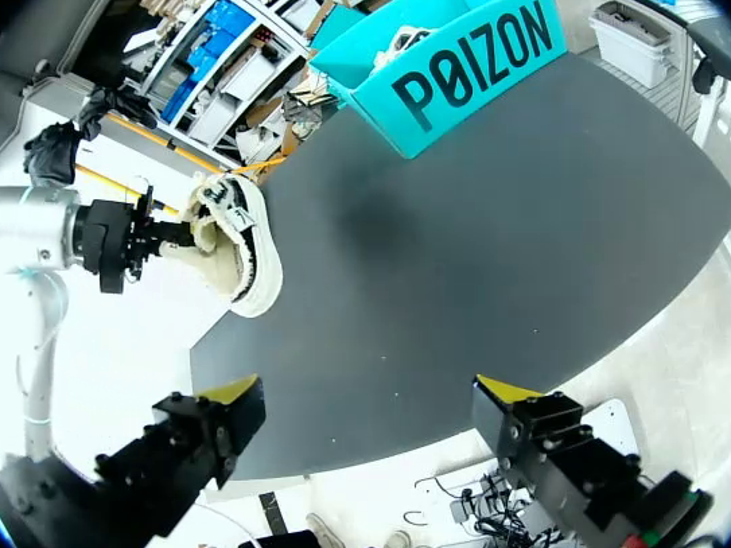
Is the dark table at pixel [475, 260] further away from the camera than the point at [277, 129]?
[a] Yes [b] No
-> [b] No
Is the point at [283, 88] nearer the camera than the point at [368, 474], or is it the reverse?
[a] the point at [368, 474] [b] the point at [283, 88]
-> [a] the point at [368, 474]
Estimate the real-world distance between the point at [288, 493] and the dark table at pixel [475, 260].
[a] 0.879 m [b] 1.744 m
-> [b] 1.744 m
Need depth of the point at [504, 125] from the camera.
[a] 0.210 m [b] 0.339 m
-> [b] 0.339 m
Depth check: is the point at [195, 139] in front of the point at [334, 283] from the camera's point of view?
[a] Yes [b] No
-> [b] No
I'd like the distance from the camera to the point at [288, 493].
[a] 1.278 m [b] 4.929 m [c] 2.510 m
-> [a] 1.278 m
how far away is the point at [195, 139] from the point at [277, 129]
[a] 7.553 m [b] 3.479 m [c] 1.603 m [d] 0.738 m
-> [d] 0.738 m
